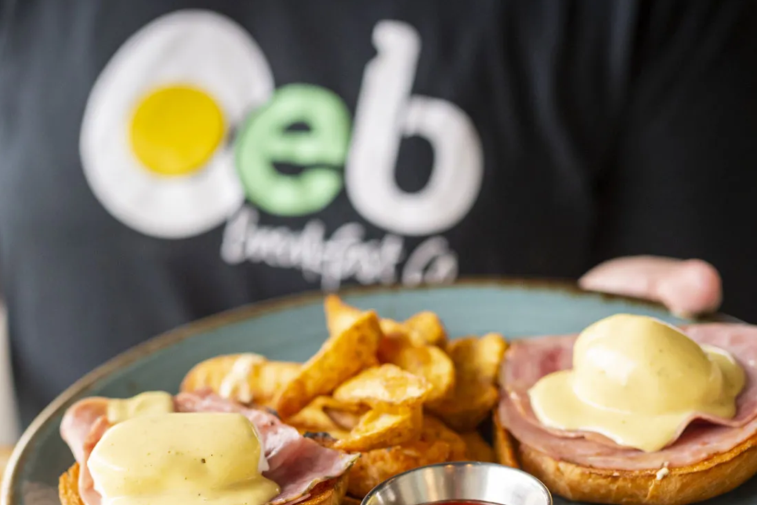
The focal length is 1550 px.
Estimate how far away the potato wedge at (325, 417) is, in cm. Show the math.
Edges: (287, 420), (363, 412)
Physical size ≈ 2.9 cm
Size in the image = √((363 - 287)² + (420 - 412)²) = 76 px
Distance = focal length · physical size / size in the image = 1550 · 2.9 / 76 = 59.1 cm
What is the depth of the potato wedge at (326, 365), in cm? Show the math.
Edges: (272, 405), (380, 328)
Physical size ≈ 5.0 cm
Size in the image = √((380 - 272)² + (405 - 328)²) = 133 px
Distance = focal length · physical size / size in the image = 1550 · 5.0 / 133 = 58.3 cm
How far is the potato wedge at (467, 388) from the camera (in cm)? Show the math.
Edges: (493, 332), (460, 432)
Physical size ≈ 4.0 cm
Size in the image = √((493 - 460)² + (432 - 332)²) = 105 px
Distance = focal length · physical size / size in the image = 1550 · 4.0 / 105 = 59.0 cm
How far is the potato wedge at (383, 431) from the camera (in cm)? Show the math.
Edges: (335, 441), (422, 423)
Physical size ≈ 3.2 cm
Size in the image = √((422 - 335)² + (441 - 423)²) = 89 px
Distance = focal length · physical size / size in the image = 1550 · 3.2 / 89 = 55.7 cm
